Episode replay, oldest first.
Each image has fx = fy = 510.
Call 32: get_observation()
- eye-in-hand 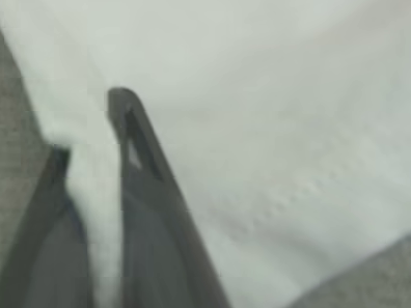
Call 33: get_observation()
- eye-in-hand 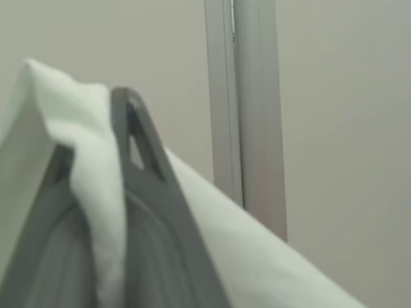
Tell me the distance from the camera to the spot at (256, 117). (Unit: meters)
0.499 m
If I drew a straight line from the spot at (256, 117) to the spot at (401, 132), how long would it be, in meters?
0.157 m
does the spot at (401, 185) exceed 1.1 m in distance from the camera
No
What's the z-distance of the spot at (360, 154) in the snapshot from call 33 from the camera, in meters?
0.536 m
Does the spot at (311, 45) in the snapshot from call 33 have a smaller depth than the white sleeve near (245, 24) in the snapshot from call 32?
No
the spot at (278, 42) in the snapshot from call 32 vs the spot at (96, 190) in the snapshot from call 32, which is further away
The spot at (278, 42) in the snapshot from call 32
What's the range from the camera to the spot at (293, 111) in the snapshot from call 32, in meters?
0.104 m
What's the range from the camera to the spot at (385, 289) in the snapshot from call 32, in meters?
0.104 m
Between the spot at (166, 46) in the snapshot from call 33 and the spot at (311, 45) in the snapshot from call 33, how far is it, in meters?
0.148 m
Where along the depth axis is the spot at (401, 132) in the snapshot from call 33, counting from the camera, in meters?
0.554 m
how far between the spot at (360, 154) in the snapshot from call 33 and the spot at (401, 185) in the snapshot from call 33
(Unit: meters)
0.055 m
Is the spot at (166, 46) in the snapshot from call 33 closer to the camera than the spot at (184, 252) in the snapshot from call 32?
No
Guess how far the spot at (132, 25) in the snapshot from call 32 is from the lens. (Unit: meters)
0.105 m
